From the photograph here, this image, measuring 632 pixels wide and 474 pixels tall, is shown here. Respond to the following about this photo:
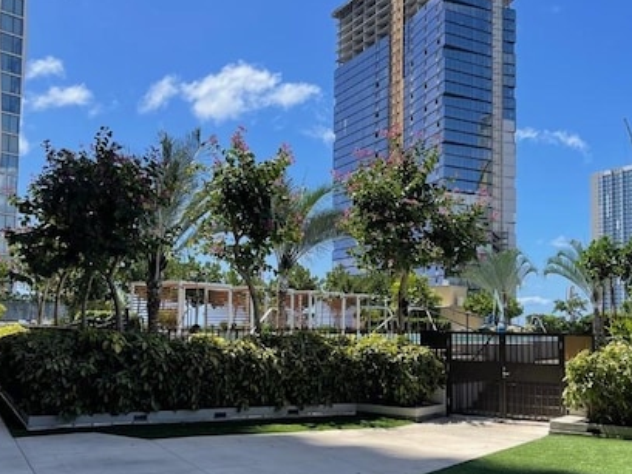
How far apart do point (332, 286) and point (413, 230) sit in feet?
116

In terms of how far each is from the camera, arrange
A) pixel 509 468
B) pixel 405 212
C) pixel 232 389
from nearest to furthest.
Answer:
pixel 509 468, pixel 232 389, pixel 405 212

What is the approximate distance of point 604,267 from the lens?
3366 cm

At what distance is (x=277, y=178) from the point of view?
13664 millimetres

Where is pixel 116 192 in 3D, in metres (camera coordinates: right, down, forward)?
(-3.21, -0.72, 11.01)

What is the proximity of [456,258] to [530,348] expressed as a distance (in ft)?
11.5

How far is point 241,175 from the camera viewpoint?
13.3 metres

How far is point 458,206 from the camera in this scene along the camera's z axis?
15.7m

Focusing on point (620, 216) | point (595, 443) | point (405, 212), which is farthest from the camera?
point (620, 216)

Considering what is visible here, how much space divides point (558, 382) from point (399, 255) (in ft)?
14.4

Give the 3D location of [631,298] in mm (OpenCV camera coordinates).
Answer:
(19549, 3840, 41778)

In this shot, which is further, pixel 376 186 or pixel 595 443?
pixel 376 186

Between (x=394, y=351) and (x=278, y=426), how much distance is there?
9.86 feet

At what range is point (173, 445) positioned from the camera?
29.1 ft

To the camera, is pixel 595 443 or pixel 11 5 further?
pixel 11 5

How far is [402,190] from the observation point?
14.6 metres

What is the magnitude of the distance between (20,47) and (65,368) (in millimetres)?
81421

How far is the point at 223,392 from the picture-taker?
11301 millimetres

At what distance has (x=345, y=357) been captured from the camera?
41.9ft

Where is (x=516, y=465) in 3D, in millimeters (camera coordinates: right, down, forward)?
(2349, 2674, 7818)

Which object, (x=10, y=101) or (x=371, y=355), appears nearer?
(x=371, y=355)

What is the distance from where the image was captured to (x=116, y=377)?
406 inches

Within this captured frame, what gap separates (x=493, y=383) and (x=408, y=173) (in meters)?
4.98
